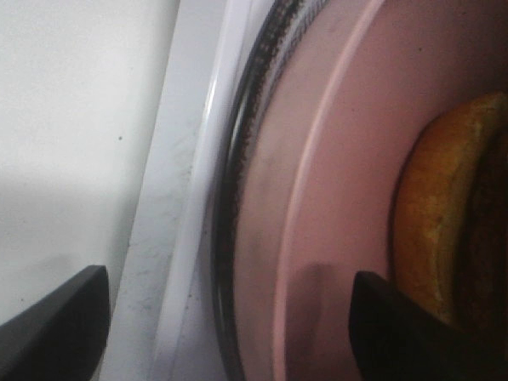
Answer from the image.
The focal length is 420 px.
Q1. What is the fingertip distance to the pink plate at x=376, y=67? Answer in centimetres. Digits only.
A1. 8.7

